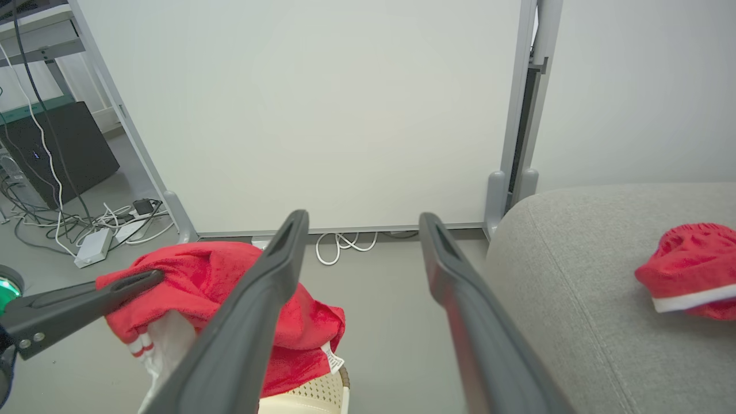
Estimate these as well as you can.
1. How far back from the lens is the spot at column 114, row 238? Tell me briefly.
It's 110.4 cm away.
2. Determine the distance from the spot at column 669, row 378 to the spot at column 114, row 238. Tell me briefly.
Close to 155.7 cm.
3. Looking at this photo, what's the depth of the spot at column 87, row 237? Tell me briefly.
The spot at column 87, row 237 sits about 109.5 cm away.
